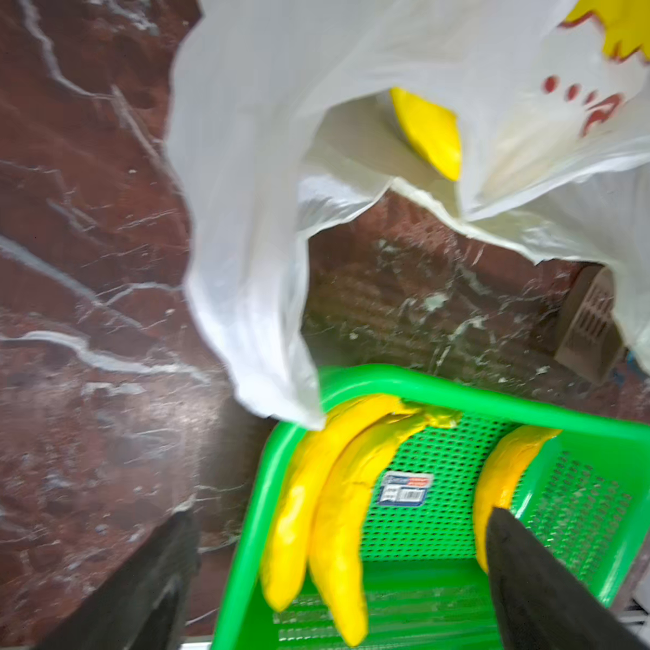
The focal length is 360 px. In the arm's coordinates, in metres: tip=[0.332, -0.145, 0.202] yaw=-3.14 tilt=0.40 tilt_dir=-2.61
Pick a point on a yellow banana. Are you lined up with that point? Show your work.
Yellow banana: at (335, 563)
Where the gripper would land: (288, 414)
Gap right in the picture ≈ 0.041 m
Gap up in the picture ≈ -0.148 m
Picture right, in the arm's axes = (cos(yaw), sin(yaw)) = (cos(-3.14), sin(-3.14)) = (-1.000, -0.002)
Picture up, in the arm's axes = (-sin(yaw), cos(yaw)) = (0.002, -1.000)
Move = gap right × picture right + gap up × picture up = 0.041 × (-1.000, -0.002) + (-0.148) × (0.002, -1.000) = (-0.041, 0.148) m
Target = tip + move = (0.332, -0.145) + (-0.041, 0.148) = (0.291, 0.003) m
Distance to move = √((-0.041)² + 0.148²) = 0.154 m
Lined up (within 0.02 m)? 0.154 ≥ 0.02, so no
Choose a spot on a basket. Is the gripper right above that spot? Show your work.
Basket: at (591, 488)
Where the gripper would land: (288, 414)
Gap right in the picture ≈ 0.322 m
Gap up in the picture ≈ -0.177 m
Picture right, in the arm's axes = (cos(yaw), sin(yaw)) = (cos(-3.14), sin(-3.14)) = (-1.000, -0.002)
Picture up, in the arm's axes = (-sin(yaw), cos(yaw)) = (0.002, -1.000)
Move = gap right × picture right + gap up × picture up = 0.322 × (-1.000, -0.002) + (-0.177) × (0.002, -1.000) = (-0.322, 0.176) m
Target = tip + move = (0.332, -0.145) + (-0.322, 0.176) = (0.010, 0.031) m
Distance to move = √((-0.322)² + 0.176²) = 0.367 m
Lined up (within 0.02 m)? 0.367 ≥ 0.02, so no
